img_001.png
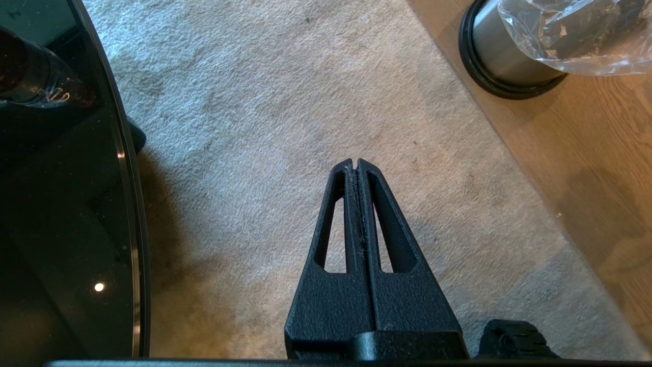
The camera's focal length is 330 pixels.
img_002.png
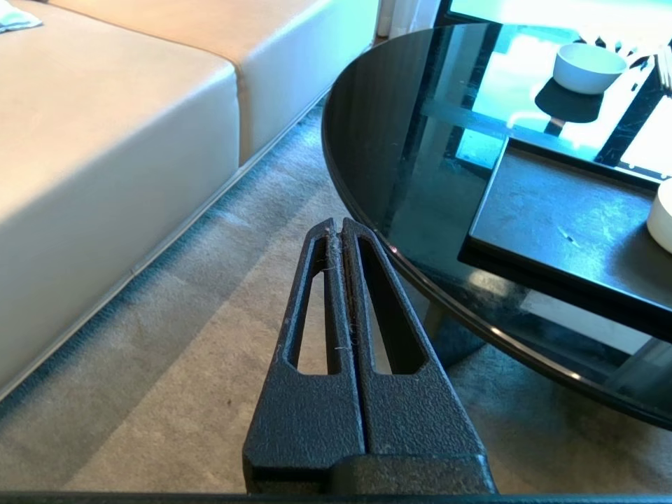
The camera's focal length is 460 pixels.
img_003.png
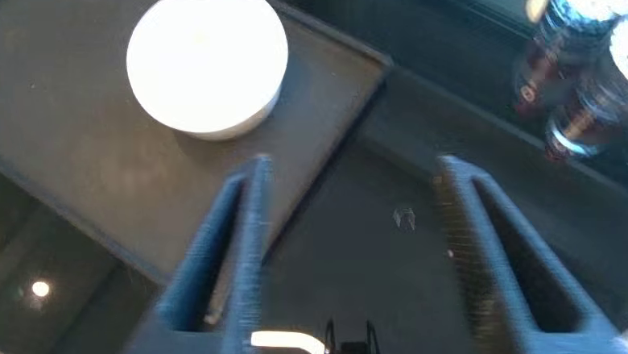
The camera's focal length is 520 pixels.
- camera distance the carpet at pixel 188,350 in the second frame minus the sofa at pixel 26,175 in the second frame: 33.0cm
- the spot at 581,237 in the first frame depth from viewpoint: 65.1cm
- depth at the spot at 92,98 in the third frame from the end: 21.1cm
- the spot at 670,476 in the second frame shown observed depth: 82.8cm
